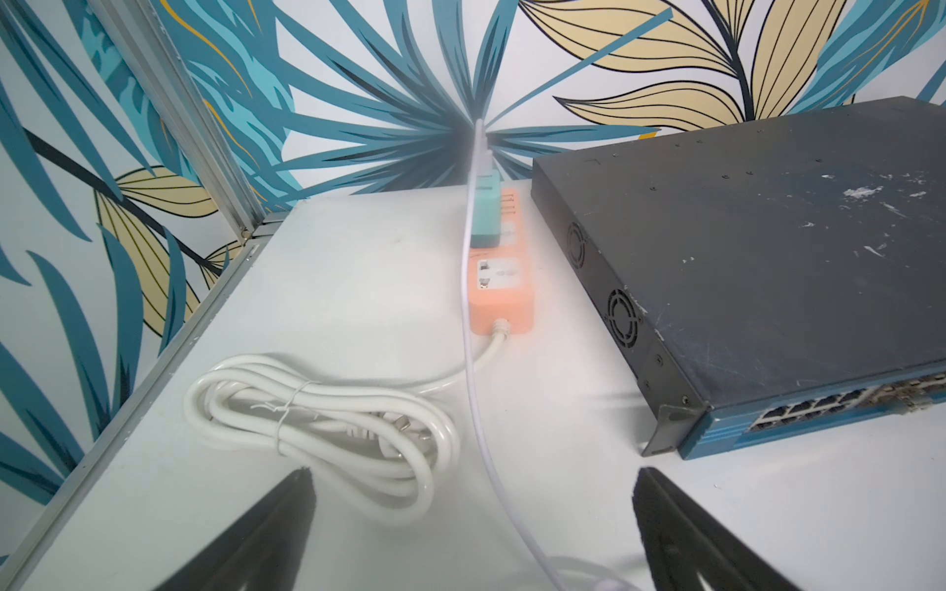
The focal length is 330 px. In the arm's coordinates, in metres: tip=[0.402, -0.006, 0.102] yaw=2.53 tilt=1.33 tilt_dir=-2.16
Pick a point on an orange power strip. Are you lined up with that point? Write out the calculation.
Orange power strip: pixel (500, 267)
Where the gripper would land, going straight down: (484, 565)
Error right in the image ≈ 0.018 m
Error up in the image ≈ 0.168 m
Image right, in the arm's axes = (cos(yaw), sin(yaw)) = (cos(2.53), sin(2.53)) = (-0.819, 0.574)
Image up, in the arm's axes = (-sin(yaw), cos(yaw)) = (-0.574, -0.819)
Move = error right × image right + error up × image up = 0.018 × (-0.819, 0.574) + 0.168 × (-0.574, -0.819) = (-0.111, -0.127) m
Goal = tip + move = (0.402, -0.006) + (-0.111, -0.127) = (0.291, -0.133) m
Length of the move = √((-0.111)² + (-0.127)²) = 0.169 m
Lined up (within 0.02 m)? 0.169 ≥ 0.02, so no
